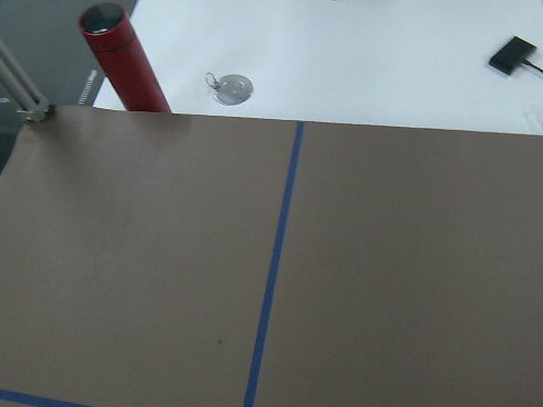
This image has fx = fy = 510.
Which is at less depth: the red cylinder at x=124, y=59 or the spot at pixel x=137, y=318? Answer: the spot at pixel x=137, y=318
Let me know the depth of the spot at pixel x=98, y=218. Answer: approx. 64.7 cm
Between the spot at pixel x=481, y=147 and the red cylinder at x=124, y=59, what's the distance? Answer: approx. 47.1 cm
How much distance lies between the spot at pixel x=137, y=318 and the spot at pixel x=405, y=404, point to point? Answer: approx. 30.2 cm
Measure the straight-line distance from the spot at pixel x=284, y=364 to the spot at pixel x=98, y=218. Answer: approx. 30.2 cm
